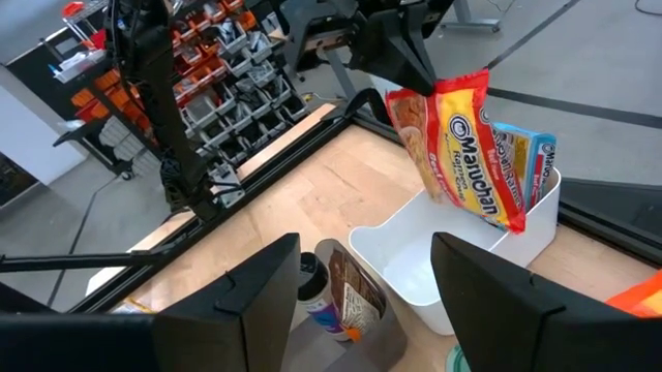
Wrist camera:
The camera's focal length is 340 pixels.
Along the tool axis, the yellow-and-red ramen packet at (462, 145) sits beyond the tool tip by 18.0 centimetres.
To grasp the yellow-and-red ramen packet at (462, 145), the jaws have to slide right.
